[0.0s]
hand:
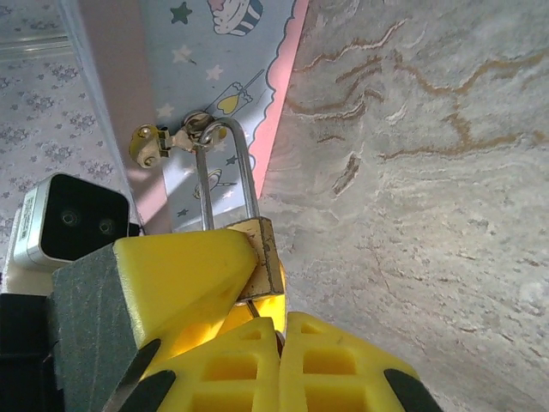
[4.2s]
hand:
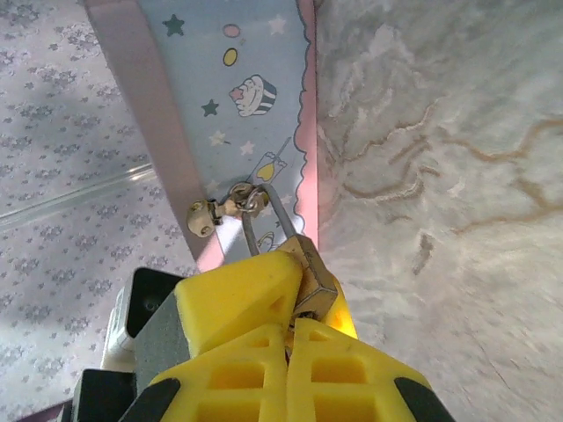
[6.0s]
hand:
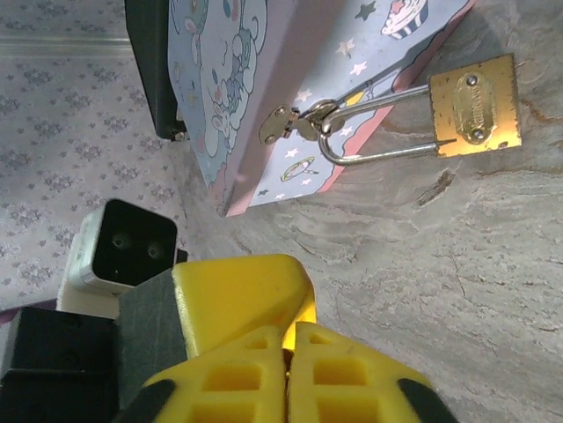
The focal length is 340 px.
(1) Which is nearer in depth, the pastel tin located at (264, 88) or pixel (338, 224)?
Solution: The pastel tin located at (264, 88)
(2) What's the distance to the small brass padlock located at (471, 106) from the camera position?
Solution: 12 centimeters
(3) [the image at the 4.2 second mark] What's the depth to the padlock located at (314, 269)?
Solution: 10 centimeters
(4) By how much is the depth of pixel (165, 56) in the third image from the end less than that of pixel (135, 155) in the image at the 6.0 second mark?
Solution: 63 centimeters
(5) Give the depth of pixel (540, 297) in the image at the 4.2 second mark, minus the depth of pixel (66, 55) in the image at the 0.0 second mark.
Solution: -64 centimeters
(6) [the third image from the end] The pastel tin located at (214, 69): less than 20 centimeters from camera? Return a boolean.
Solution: True
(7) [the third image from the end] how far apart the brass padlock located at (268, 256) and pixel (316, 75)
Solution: 7 centimeters
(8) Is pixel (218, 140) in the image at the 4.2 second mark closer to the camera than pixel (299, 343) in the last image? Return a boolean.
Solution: False
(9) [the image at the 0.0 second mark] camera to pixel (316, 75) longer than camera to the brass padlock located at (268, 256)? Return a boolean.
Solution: True
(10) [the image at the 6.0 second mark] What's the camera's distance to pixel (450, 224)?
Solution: 15 centimeters
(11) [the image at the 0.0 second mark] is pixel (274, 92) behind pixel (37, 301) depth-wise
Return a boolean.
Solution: True
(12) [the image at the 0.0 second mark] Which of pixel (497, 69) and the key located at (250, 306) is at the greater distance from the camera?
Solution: The key located at (250, 306)
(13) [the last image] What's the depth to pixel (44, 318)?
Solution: 11 centimeters
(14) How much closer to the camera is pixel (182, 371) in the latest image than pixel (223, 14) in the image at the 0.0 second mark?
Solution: 4 centimeters
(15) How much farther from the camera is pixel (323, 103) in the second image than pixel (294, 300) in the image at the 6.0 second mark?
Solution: 6 centimeters
